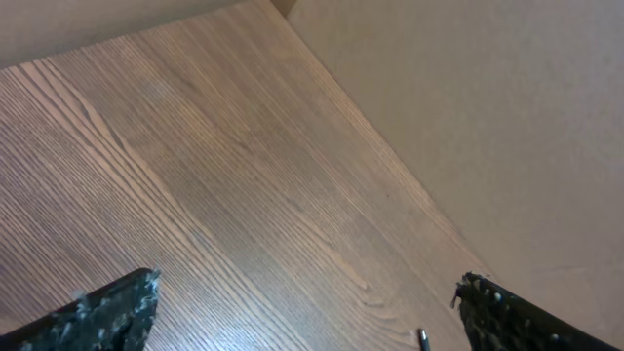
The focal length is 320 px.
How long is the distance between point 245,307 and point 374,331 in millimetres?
196

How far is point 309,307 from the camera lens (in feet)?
1.316

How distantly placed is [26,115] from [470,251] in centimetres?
71.8

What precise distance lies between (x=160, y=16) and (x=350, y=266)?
1.465 ft

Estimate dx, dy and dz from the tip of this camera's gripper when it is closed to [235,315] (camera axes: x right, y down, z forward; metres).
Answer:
(-0.086, 0.120, 0.254)

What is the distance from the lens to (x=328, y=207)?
47.9 cm

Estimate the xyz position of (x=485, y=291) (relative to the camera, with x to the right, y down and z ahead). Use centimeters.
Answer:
(4.6, 3.1, 8.4)

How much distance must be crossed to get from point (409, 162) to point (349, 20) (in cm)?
28.1

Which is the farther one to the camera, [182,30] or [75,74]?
[182,30]

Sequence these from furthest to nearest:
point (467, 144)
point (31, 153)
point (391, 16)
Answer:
point (467, 144) → point (391, 16) → point (31, 153)

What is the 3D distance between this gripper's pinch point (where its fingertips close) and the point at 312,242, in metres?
0.350

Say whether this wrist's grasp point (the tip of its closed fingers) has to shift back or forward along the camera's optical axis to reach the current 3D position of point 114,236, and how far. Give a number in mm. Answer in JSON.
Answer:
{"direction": "forward", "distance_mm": 219}

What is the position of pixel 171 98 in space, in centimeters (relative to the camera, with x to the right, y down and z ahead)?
(-18.3, -10.0, 40.4)

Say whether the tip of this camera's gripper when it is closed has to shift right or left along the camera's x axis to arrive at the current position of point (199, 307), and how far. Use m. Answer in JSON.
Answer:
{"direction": "left", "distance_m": 0.120}

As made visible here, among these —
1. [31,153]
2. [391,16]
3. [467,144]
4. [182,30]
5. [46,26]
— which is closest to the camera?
[31,153]

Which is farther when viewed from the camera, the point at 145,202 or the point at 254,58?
the point at 254,58

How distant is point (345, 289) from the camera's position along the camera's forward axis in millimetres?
442

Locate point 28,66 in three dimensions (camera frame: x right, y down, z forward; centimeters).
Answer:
(-29.9, -11.5, 32.9)

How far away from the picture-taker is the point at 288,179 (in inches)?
18.02

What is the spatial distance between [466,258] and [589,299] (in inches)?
8.39

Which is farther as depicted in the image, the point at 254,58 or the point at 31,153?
the point at 254,58

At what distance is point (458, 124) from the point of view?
52.7 cm

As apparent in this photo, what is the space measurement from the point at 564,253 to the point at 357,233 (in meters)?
0.376

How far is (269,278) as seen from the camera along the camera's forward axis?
0.386 m

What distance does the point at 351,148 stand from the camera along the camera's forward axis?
1.830 ft

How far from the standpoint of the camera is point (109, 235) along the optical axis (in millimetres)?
312

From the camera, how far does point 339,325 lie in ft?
1.365
